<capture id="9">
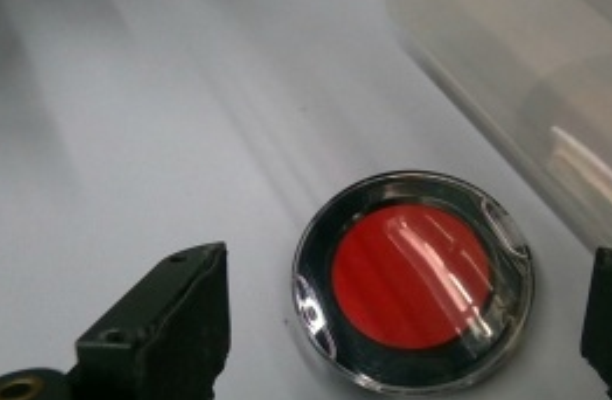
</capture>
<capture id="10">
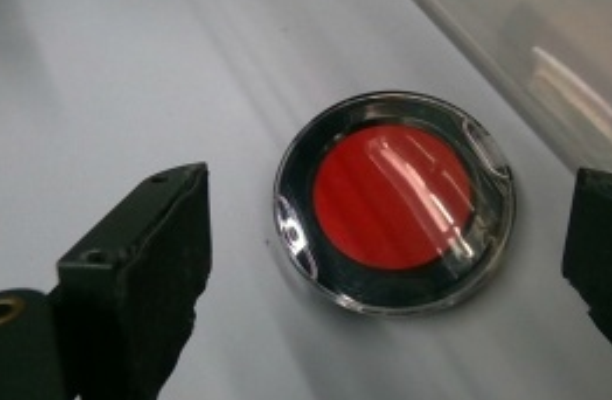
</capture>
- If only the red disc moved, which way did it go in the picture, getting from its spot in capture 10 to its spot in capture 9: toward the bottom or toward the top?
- Toward the bottom.
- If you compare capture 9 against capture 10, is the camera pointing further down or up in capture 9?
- Up.
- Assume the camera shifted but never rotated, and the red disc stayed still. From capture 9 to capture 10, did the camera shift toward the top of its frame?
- No.
